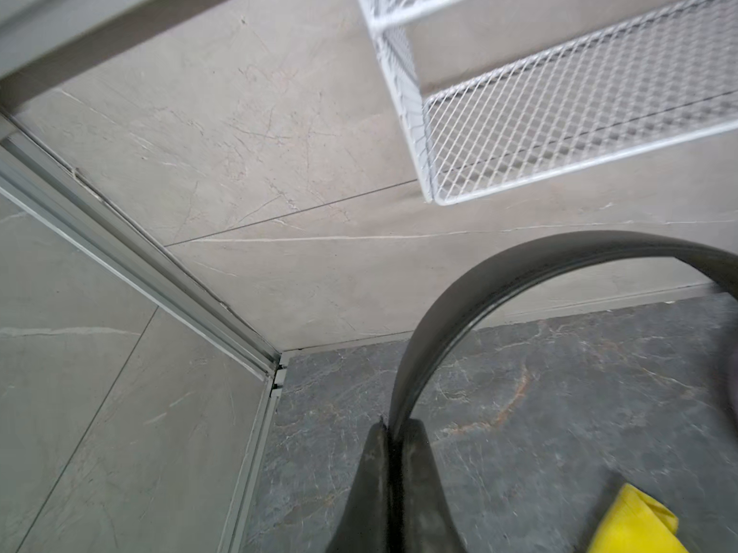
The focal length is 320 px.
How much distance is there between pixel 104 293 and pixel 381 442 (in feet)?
1.31

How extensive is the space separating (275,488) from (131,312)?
0.26m

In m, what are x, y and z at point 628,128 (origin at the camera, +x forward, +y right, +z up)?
(0.141, 0.125, 0.067)

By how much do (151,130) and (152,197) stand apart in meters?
0.08

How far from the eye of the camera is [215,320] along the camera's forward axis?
46.4cm

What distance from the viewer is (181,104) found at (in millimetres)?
269

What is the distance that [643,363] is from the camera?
1.065 ft

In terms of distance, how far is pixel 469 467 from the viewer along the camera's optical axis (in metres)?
0.34

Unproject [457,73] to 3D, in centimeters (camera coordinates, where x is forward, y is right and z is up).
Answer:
(22.5, 6.6, 14.0)

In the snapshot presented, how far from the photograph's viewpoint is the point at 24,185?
303 millimetres

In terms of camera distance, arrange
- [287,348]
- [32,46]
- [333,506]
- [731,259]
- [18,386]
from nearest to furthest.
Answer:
[731,259] < [32,46] < [18,386] < [333,506] < [287,348]

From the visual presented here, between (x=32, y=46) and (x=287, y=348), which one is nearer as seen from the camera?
(x=32, y=46)

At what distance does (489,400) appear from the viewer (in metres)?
0.37

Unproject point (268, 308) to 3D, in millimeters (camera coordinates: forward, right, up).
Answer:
(471, -139, -41)

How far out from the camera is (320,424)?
436mm

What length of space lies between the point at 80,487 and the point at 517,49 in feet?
1.67

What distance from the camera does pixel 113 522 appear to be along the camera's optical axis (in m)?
0.35

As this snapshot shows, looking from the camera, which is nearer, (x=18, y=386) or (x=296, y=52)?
(x=296, y=52)

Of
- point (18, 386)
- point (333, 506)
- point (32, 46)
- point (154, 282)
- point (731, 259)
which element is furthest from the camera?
point (154, 282)

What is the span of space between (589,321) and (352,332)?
1.050 ft

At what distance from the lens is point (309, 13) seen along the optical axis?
0.694 feet

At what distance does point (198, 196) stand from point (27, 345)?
18.4 centimetres

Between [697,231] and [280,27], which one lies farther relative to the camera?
[697,231]
